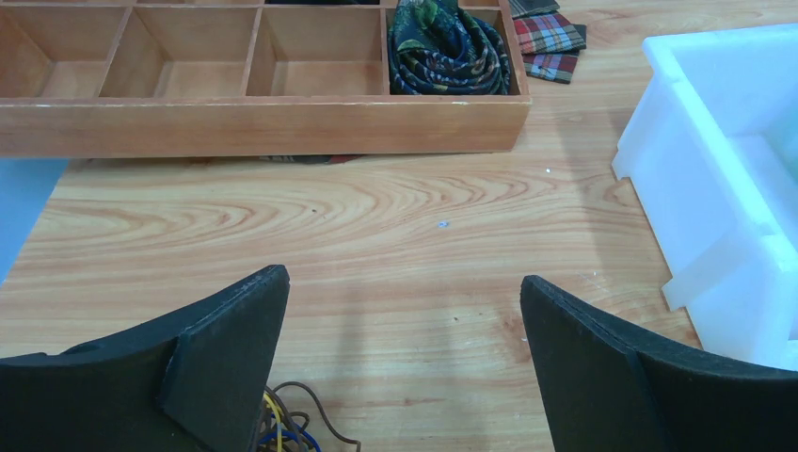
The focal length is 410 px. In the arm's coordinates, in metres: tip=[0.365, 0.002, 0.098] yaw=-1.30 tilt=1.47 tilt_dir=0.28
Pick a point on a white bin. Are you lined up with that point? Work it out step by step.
White bin: pixel (708, 145)
Where the gripper would land, going straight down: (419, 352)
Offset right in the image ≈ 0.135 m
Offset up in the image ≈ 0.066 m
Image right, in the arm's axes = (cos(yaw), sin(yaw)) = (cos(-1.30), sin(-1.30)) = (0.267, -0.964)
Image up, in the arm's axes = (-sin(yaw), cos(yaw)) = (0.964, 0.267)
Move = offset right × image right + offset up × image up = 0.135 × (0.267, -0.964) + 0.066 × (0.964, 0.267) = (0.100, -0.113) m
New position = tip + move = (0.365, 0.002) + (0.100, -0.113) = (0.465, -0.111) m
Length of the move = √(0.100² + (-0.113)²) = 0.151 m
Lined up (within 0.02 m)? 0.151 ≥ 0.02, so no
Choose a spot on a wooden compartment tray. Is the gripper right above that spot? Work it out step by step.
Wooden compartment tray: pixel (103, 80)
Where the gripper would land, going straight down: (419, 352)
Offset right in the image ≈ -0.183 m
Offset up in the image ≈ 0.136 m
Image right, in the arm's axes = (cos(yaw), sin(yaw)) = (cos(-1.30), sin(-1.30)) = (0.267, -0.964)
Image up, in the arm's axes = (-sin(yaw), cos(yaw)) = (0.964, 0.267)
Move = offset right × image right + offset up × image up = -0.183 × (0.267, -0.964) + 0.136 × (0.964, 0.267) = (0.082, 0.213) m
New position = tip + move = (0.365, 0.002) + (0.082, 0.213) = (0.447, 0.215) m
Length of the move = √(0.082² + 0.213²) = 0.228 m
Lined up (within 0.02 m)? 0.228 ≥ 0.02, so no
